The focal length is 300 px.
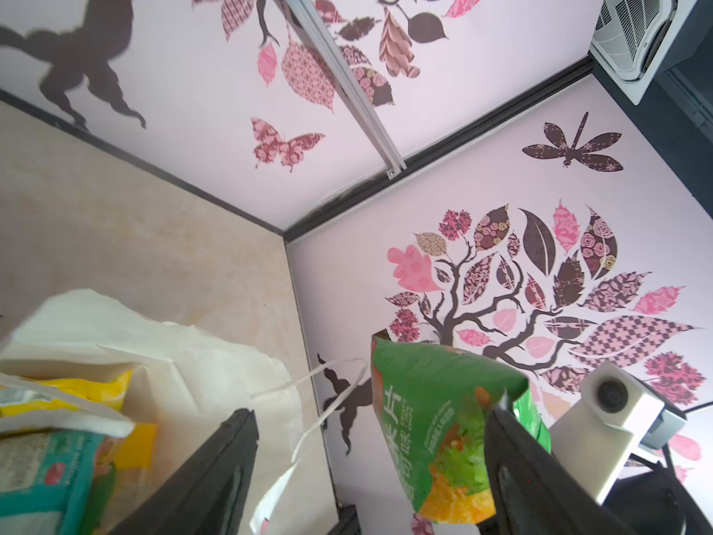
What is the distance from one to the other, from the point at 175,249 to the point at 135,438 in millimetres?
343

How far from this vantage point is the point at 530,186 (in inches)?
28.51

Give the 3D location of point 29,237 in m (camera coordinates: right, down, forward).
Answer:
(-0.422, -0.037, 0.401)

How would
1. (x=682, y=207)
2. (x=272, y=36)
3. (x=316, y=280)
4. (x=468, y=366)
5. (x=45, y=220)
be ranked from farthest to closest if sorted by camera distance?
(x=316, y=280)
(x=682, y=207)
(x=272, y=36)
(x=45, y=220)
(x=468, y=366)

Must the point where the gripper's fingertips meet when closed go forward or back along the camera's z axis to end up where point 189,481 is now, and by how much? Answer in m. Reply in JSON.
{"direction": "back", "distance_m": 0.023}

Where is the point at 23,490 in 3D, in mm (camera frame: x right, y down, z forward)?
(-277, 173, 268)

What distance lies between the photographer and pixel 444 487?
0.135 metres

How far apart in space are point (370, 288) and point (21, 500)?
685 mm

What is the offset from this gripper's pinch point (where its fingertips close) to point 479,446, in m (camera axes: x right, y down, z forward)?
(0.048, 0.021, 0.027)

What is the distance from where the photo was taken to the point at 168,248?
0.577m

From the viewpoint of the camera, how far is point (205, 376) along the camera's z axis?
1.157 feet

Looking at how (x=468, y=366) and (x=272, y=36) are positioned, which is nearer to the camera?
(x=468, y=366)

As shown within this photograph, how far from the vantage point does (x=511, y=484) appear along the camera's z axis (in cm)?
7.5

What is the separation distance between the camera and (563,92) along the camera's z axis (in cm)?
73.5

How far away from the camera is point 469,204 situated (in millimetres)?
785

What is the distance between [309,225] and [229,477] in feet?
3.042

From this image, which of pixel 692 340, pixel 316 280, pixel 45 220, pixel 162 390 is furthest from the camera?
pixel 316 280

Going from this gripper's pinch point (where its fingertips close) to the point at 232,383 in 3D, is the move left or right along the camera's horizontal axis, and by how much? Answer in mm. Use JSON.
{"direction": "left", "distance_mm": 143}

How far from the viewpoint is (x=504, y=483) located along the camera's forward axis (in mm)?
79

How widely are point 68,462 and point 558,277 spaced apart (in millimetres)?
822

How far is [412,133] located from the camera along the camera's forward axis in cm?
78.5

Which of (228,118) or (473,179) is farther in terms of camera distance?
(473,179)

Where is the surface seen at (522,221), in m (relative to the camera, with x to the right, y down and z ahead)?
(0.410, -0.106, 0.715)

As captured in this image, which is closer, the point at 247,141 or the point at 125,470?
the point at 125,470

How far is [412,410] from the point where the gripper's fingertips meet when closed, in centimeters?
6.4

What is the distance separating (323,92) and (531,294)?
24.52 inches

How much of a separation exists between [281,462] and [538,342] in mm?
590
